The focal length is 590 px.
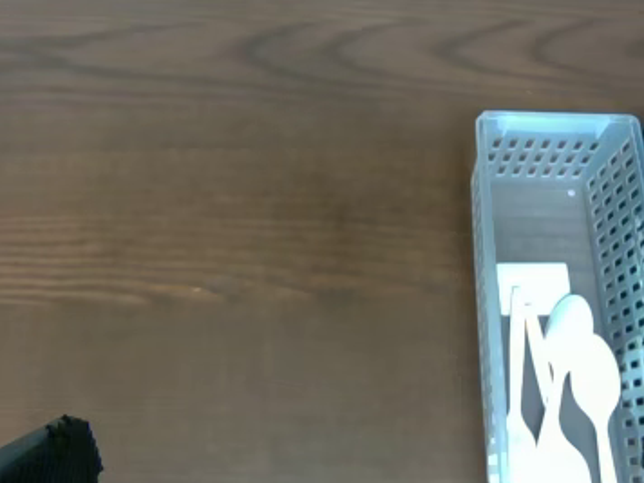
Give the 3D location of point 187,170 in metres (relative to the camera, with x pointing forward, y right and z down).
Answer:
(0.534, -0.119, -0.063)

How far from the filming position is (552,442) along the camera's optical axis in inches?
16.59

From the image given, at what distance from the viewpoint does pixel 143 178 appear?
0.533m

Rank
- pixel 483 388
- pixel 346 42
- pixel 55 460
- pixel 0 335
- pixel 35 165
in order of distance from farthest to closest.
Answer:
pixel 346 42 → pixel 35 165 → pixel 0 335 → pixel 483 388 → pixel 55 460

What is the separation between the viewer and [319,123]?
547mm

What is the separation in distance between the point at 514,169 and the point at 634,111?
15.4 cm

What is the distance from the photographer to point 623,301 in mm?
438

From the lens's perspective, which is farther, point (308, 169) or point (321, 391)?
point (308, 169)

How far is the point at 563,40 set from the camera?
0.574 m

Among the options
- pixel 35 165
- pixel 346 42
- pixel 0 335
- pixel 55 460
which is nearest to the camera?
pixel 55 460

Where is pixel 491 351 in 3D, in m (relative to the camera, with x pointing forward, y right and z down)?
(0.394, 0.116, 0.075)

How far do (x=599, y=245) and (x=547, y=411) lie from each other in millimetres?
148

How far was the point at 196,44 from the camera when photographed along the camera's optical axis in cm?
58.6

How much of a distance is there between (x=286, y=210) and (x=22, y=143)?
250mm

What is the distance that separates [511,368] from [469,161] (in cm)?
18.9

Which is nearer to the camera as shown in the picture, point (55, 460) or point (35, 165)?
point (55, 460)

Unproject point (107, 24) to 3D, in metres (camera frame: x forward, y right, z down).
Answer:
(0.598, -0.212, -0.216)

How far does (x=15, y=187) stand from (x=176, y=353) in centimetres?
21.4

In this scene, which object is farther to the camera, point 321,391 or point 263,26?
point 263,26

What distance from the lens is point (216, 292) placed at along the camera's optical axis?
1.610 ft

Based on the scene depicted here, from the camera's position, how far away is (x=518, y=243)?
49.3 centimetres

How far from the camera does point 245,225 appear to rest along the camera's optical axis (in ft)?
1.680

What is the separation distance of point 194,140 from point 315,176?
4.61 inches
